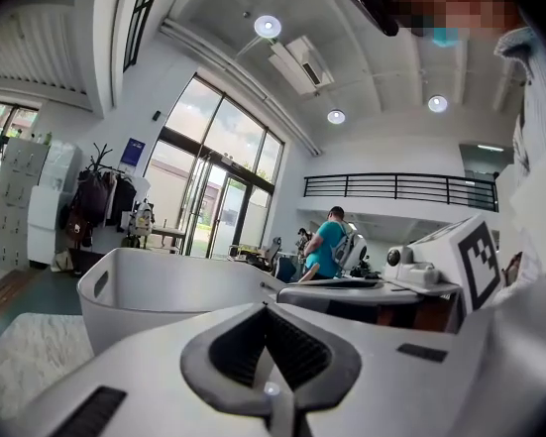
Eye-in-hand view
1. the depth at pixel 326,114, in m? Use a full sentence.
In camera coordinates, pixel 326,114 has a depth of 4.66 m.
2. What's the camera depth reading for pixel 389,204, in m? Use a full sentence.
The z-distance from the camera to pixel 389,204 is 3.55 m.
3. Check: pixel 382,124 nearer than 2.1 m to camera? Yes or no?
no
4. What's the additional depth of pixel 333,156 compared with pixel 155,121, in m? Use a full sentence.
In this image, pixel 333,156 is behind pixel 155,121 by roughly 3.10 m.
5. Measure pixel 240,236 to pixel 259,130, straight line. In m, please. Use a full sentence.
Pixel 240,236 and pixel 259,130 are 3.27 m apart.
